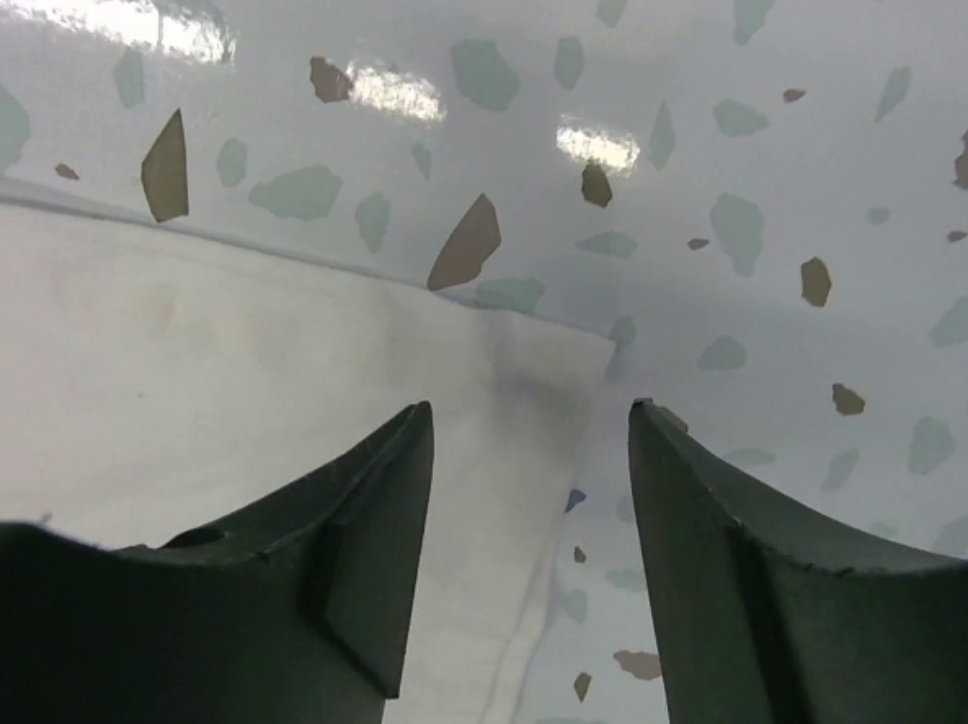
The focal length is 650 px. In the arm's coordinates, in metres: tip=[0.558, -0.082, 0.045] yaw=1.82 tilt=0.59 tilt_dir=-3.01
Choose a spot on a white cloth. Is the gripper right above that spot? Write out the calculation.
White cloth: pixel (183, 374)
Spot straight below the gripper: (522, 377)
Gap right in the picture: about -0.091 m
Gap up in the picture: about 0.003 m
Picture right, in the arm's axes = (cos(yaw), sin(yaw)) = (cos(1.82), sin(1.82)) = (-0.247, 0.969)
Picture up, in the arm's axes = (-sin(yaw), cos(yaw)) = (-0.969, -0.247)
Move = gap right * picture right + gap up * picture up = -0.091 * (-0.247, 0.969) + 0.003 * (-0.969, -0.247) = (0.020, -0.089) m
Target = tip + move = (0.558, -0.082) + (0.020, -0.089) = (0.578, -0.171) m
Length of the move = sqrt(0.020^2 + (-0.089)^2) = 0.091 m
Lined up (within 0.02 m)? 0.091 >= 0.02, so no
